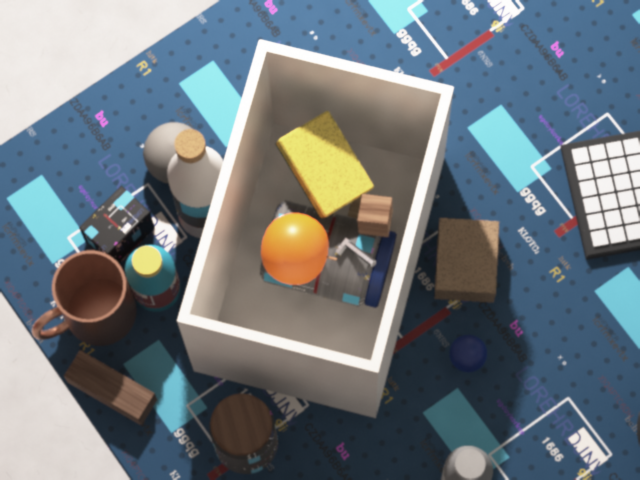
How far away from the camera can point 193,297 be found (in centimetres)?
202.1

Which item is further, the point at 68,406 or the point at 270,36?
the point at 68,406

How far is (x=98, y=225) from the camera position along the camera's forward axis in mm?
2209

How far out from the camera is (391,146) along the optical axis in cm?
227.0

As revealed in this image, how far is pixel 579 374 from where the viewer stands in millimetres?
2218

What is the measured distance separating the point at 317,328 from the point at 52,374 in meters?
0.997

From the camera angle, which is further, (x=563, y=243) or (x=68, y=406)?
(x=68, y=406)

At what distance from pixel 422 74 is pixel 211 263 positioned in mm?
382

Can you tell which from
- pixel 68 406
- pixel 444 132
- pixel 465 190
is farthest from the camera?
pixel 68 406

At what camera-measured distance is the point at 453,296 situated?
2227 mm

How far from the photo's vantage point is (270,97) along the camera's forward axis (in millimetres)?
2215

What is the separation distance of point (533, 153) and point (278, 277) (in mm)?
359

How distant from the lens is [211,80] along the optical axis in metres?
2.317

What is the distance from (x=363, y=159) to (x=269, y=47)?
241mm

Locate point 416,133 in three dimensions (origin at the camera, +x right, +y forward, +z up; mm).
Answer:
(102, 2209, 113)

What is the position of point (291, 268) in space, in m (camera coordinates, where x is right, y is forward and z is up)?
(-0.028, 2.083, -0.028)

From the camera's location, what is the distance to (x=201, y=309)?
2094mm
